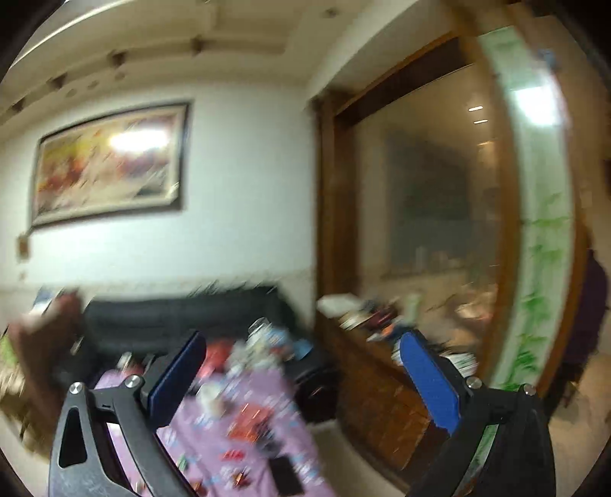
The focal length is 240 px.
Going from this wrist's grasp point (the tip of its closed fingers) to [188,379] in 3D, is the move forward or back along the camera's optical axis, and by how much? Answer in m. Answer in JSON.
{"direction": "back", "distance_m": 0.045}

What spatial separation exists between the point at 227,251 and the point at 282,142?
1092 millimetres

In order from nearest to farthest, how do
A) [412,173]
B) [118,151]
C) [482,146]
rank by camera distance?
[482,146] < [412,173] < [118,151]

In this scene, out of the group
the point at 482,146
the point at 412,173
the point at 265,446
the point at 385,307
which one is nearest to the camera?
the point at 265,446

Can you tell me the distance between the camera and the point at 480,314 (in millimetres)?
712

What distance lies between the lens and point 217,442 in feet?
1.80

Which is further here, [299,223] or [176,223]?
[299,223]

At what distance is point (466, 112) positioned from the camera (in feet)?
2.13

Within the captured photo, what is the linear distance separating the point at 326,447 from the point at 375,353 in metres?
0.88

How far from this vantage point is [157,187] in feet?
5.28

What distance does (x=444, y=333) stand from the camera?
35.46 inches

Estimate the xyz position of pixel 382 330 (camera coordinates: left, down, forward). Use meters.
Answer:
(-0.422, 0.351, 1.138)

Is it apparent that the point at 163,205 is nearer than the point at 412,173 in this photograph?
No

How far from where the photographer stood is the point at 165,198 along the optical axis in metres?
1.65

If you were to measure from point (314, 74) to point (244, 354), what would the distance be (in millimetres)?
2421

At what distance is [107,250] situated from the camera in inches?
59.50

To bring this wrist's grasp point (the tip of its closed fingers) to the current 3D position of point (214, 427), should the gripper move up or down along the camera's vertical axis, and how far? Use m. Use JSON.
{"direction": "down", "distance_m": 0.521}

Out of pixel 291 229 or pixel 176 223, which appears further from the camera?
pixel 291 229

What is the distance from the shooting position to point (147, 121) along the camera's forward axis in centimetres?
145.5

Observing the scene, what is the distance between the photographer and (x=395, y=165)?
1.19 meters

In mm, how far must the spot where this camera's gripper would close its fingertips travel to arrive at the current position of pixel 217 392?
745

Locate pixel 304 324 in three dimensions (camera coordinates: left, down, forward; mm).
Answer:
(-30, 582, 2213)

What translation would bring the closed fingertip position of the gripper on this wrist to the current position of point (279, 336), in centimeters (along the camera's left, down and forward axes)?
(15.0, 44.7, 137.0)

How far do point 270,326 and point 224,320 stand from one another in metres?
0.40

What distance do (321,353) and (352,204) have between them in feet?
3.50

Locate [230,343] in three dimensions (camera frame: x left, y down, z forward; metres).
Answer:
(0.520, 0.580, 1.581)

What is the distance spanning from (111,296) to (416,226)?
2.37 meters
